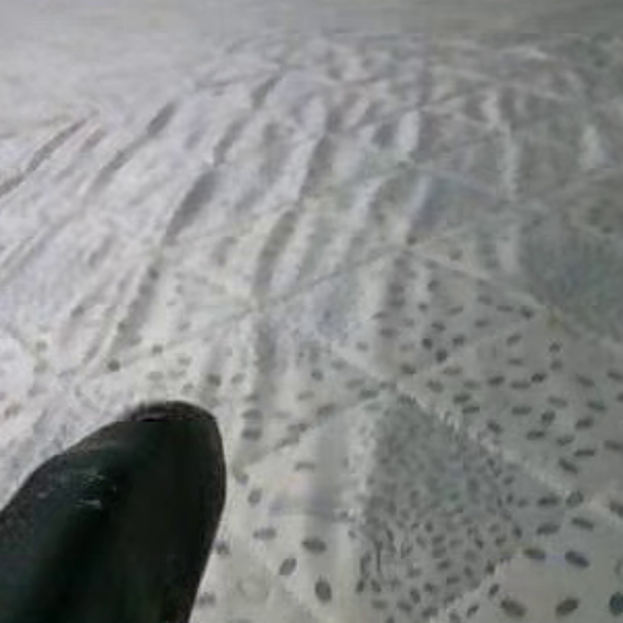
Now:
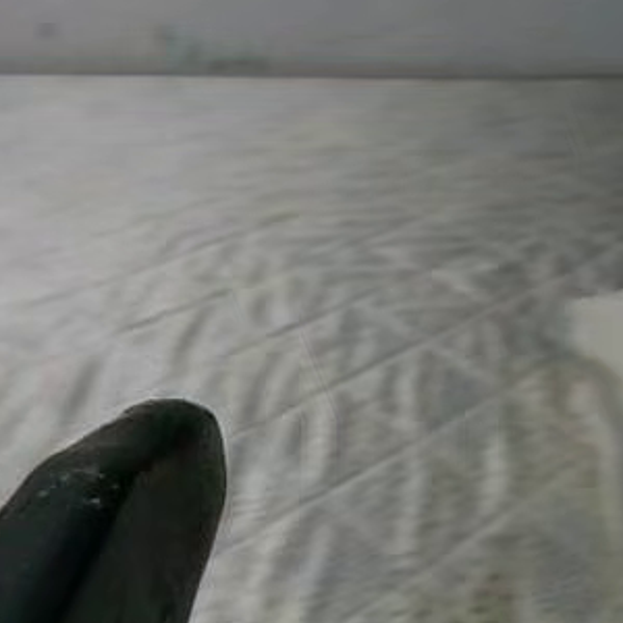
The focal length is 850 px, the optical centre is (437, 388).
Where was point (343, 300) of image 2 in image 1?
[417, 66]
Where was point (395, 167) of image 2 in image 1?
out of view
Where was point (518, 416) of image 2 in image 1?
[607, 117]
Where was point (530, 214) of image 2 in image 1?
[594, 16]
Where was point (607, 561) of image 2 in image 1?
out of view
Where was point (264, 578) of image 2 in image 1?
[367, 209]
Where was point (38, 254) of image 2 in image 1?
[107, 54]
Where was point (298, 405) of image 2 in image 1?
[381, 120]
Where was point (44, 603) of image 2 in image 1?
on the gripper
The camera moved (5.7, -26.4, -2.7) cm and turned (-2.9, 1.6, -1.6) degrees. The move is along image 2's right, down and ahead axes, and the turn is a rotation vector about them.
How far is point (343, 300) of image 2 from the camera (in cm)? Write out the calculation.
Same point in image 1: (417, 66)
Lens distortion: small
Corrected for the turn = (417, 66) rotated by (2.9, -1.6, 1.6) degrees = (402, 15)
Parallax in y = 15 - 300 = -285 px
Pixels from centre = 15 - 388 = -373 px
Depth = (focal length * move down - pixels from centre * move ahead) / parallax = (850 * (-26.4) - (-373) * (-2.7)) / (-285) = (-22440 - 1007.1) / (-285) = -23447.1 / (-285) = 82.3 cm
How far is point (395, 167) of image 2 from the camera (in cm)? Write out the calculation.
Same point in image 1: out of view, so can't triangulate
Depth by eye ~ 105.3 cm
